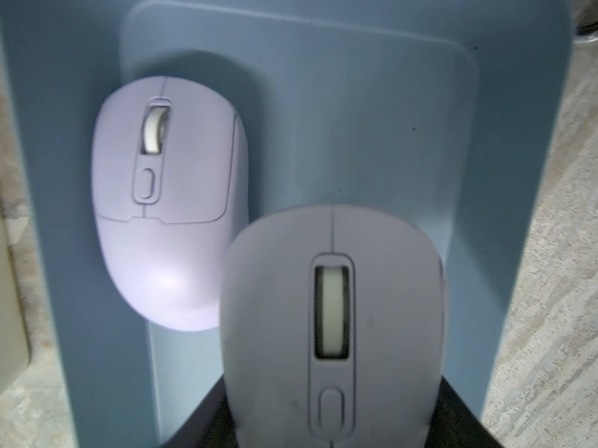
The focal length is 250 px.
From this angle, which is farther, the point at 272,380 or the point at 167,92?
the point at 167,92

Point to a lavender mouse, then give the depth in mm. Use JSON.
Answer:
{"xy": [274, 310], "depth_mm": 62}

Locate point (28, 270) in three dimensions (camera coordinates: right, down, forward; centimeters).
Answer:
(-13.8, 2.2, 14.7)

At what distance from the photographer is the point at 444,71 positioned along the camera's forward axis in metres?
0.12

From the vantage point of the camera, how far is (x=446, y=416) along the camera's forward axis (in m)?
0.06

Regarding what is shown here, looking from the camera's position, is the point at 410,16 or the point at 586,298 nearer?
the point at 410,16

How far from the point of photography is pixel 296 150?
0.420ft

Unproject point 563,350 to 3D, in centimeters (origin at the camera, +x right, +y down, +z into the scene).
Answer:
(18.3, 8.2, 15.5)

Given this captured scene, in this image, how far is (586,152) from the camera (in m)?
0.12

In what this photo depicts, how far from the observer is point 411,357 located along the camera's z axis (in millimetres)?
59

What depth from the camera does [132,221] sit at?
0.342 feet

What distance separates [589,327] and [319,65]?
0.771 ft

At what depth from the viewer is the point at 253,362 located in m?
0.06

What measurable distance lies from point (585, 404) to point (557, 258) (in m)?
0.12

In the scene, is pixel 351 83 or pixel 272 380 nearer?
pixel 272 380

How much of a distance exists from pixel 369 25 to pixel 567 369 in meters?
0.24

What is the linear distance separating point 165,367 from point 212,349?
30mm

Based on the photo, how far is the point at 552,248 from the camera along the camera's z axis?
138 millimetres
